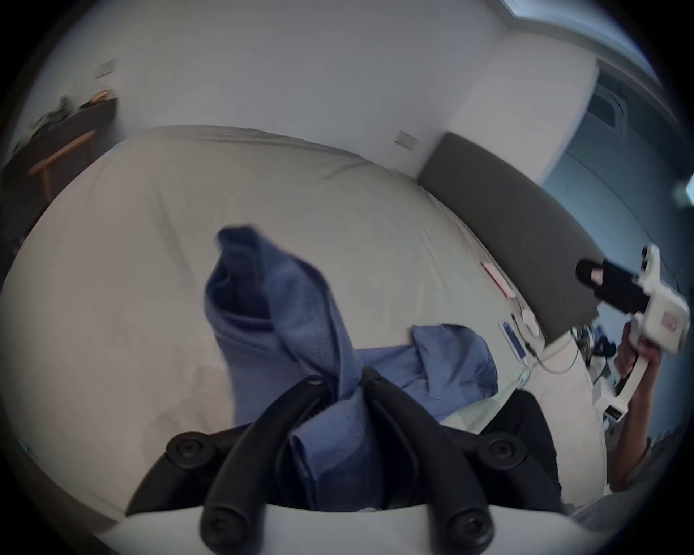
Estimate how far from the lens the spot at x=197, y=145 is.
It's 577 millimeters away.
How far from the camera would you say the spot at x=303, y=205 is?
531 millimeters.
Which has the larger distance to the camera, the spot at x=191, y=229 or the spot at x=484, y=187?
The spot at x=484, y=187 is more distant.
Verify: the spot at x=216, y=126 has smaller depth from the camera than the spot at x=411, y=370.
no
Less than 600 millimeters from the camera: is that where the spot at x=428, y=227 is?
no
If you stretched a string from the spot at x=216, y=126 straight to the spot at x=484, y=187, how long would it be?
About 1609 millimeters apart.
